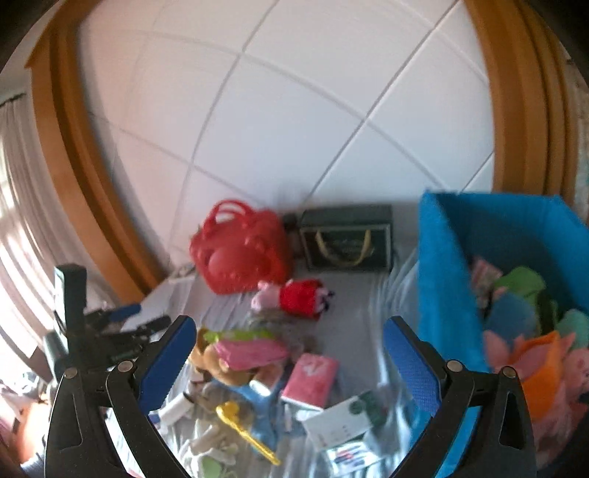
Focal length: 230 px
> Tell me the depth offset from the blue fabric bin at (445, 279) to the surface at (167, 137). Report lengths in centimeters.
40.0
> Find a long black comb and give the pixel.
not in frame
